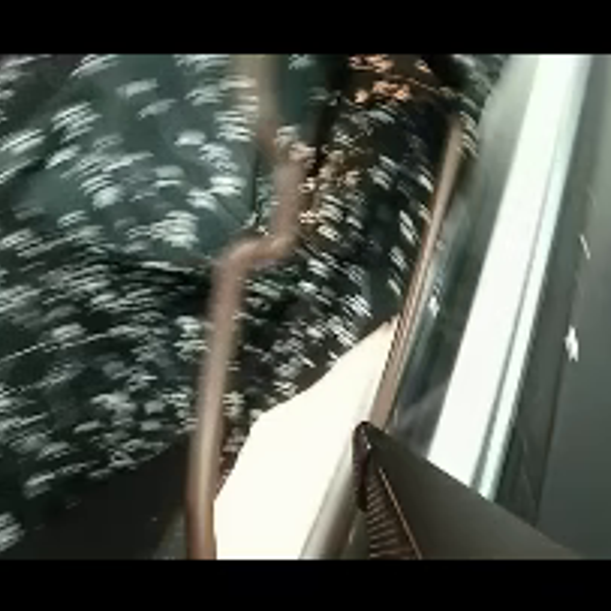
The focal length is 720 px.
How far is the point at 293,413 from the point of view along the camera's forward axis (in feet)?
1.077

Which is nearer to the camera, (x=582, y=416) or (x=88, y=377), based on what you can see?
(x=88, y=377)

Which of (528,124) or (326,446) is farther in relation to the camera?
(528,124)

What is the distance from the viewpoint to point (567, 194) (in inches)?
20.84

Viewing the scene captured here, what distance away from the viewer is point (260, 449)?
1.024 feet

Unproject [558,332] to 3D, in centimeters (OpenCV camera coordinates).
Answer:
(15.1, 1.6, 43.7)

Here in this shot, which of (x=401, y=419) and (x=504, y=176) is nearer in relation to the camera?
(x=401, y=419)

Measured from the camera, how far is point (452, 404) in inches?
14.96

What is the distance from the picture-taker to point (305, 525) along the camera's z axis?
0.305m

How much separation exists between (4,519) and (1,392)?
0.046m

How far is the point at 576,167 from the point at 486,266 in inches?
6.30

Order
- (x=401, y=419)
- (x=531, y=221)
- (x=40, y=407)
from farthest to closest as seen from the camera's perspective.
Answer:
1. (x=531, y=221)
2. (x=401, y=419)
3. (x=40, y=407)

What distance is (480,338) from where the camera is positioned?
0.415 m

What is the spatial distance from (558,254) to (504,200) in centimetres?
5.1

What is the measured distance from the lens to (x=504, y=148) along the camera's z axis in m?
0.524

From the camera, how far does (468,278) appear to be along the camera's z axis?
43.6cm

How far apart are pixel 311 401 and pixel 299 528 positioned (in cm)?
6.0

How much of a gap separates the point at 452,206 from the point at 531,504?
0.634 feet

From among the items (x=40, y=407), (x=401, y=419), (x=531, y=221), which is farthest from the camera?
(x=531, y=221)

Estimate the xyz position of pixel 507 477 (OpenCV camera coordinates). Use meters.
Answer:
(0.102, 0.087, 0.369)

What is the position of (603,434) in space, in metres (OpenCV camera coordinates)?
(0.162, 0.070, 0.398)

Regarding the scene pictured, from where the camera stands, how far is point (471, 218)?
18.38 inches

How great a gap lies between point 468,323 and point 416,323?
1.49 inches
